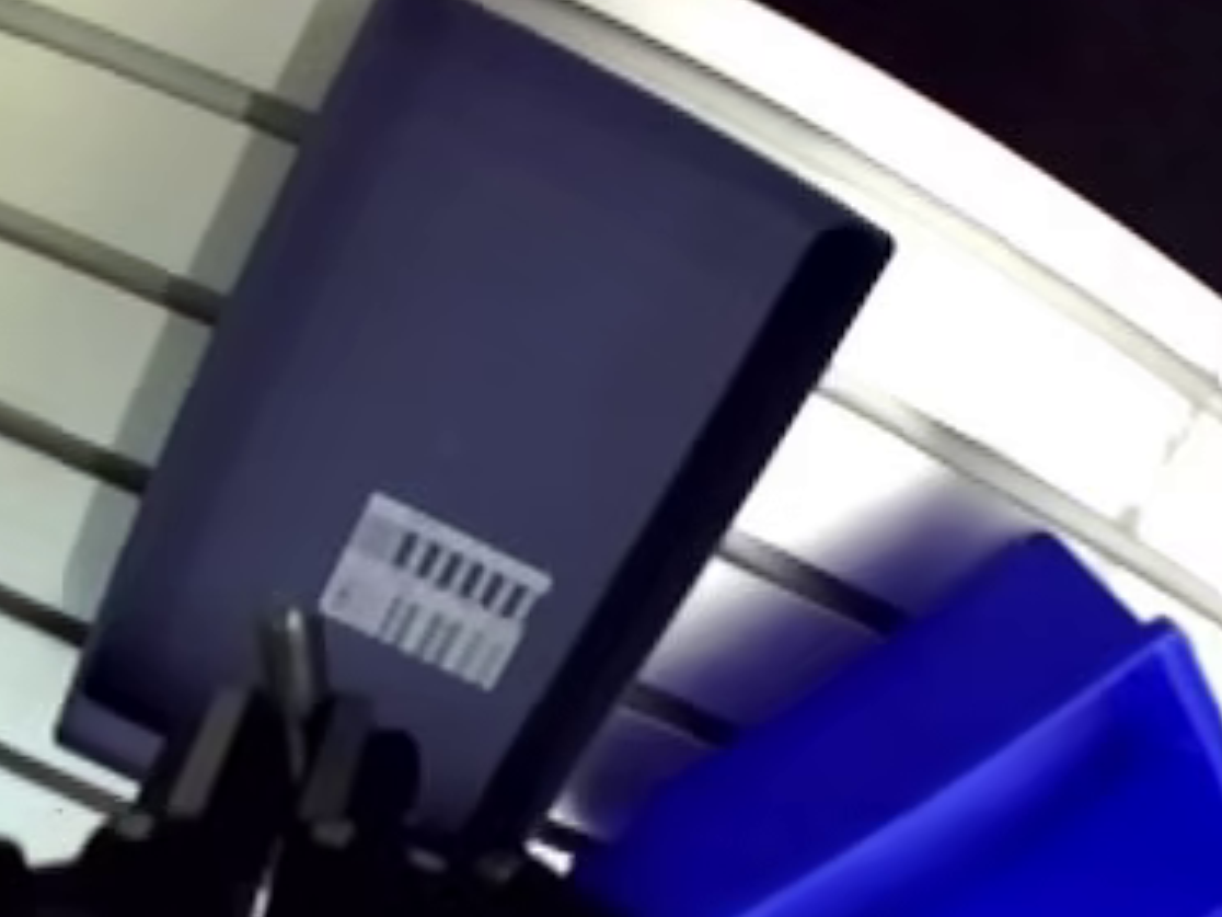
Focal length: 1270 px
the white label at x=431, y=589 to the blue bin at x=967, y=849 straight line - 0.181 metres
length of the white label at x=431, y=589 - 0.050 metres
the white label at x=431, y=589 aperture needed - 0.035 metres
the blue bin at x=967, y=849 depth estimate - 0.363 metres
the white label at x=431, y=589 distance from viewpoint - 0.321 metres
